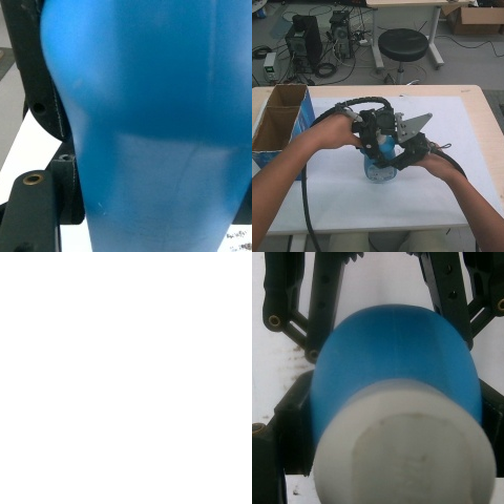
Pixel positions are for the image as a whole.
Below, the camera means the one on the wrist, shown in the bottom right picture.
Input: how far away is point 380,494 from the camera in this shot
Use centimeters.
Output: 5.6
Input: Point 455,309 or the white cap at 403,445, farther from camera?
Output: point 455,309
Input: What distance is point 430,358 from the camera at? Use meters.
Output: 0.074
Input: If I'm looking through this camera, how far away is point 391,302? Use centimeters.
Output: 25.8
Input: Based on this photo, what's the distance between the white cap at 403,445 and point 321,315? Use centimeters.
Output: 6.6
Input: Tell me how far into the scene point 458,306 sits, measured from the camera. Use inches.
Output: 3.8
